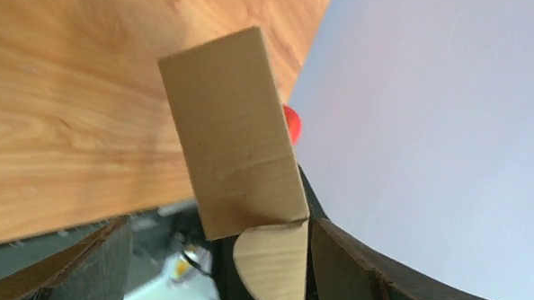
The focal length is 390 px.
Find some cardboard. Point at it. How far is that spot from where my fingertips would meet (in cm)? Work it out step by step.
Where the fingertips would meet: pixel (220, 223), depth ≈ 14.9 cm
Cardboard: pixel (221, 91), depth ≈ 18.3 cm
Ahead = object depth - fingertip depth = 18.3 - 14.9 = 3.4 cm
Right of the fingertips ≈ 0.0 cm
Down from the fingertips ≈ -5.8 cm
Distance = √(ahead² + right² + down²) = √(3.4² + 0.0² + (-5.8)²) = 6.7 cm
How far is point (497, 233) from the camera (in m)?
0.725
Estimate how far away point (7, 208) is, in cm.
25.5
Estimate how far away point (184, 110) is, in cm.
18.7
